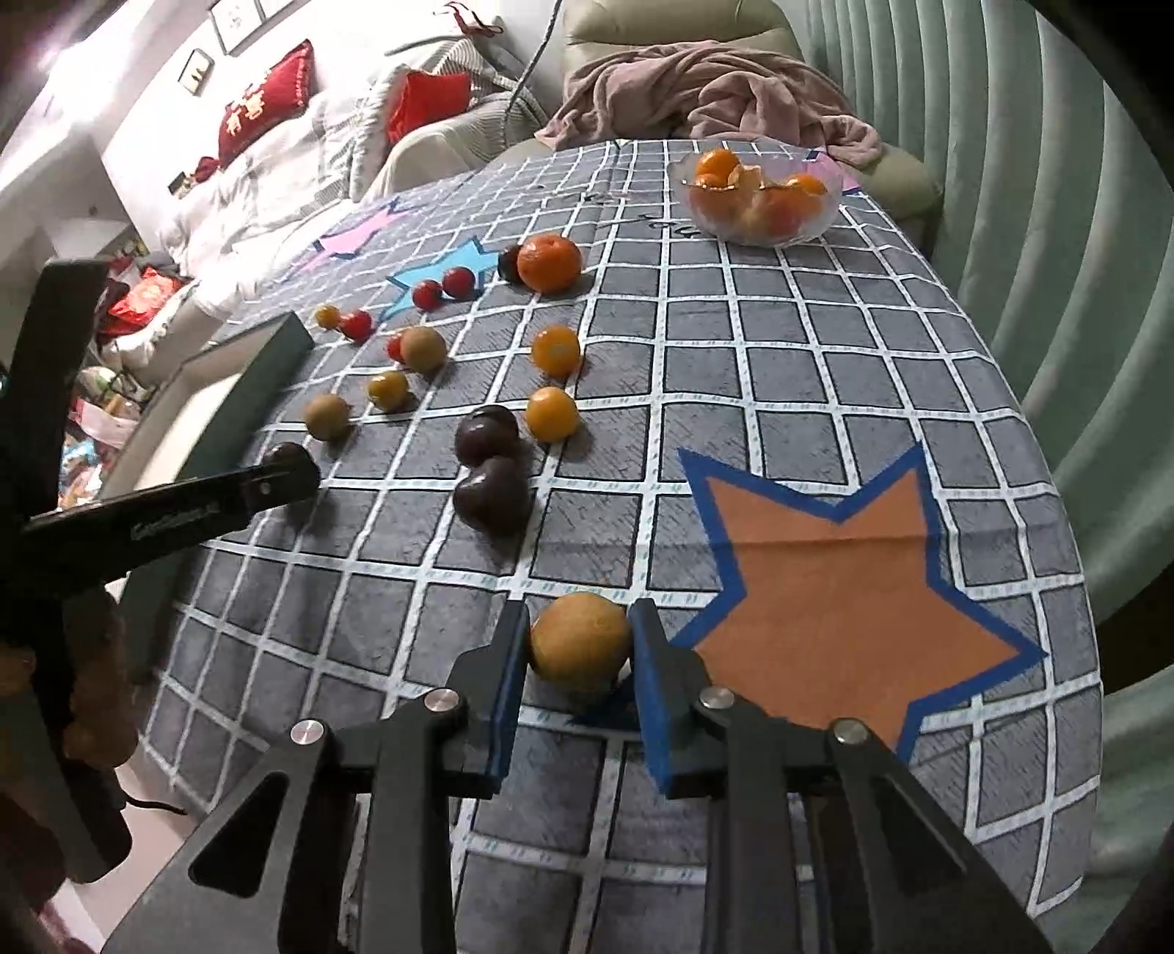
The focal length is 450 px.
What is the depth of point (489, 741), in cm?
6.9
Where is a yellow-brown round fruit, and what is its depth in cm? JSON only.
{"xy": [582, 644], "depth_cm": 10.1}
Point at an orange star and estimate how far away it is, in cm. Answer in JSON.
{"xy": [844, 580], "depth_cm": 12.6}
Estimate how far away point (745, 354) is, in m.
0.193
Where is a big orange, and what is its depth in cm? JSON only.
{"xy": [549, 263], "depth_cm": 23.5}
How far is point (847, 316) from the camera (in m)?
0.197
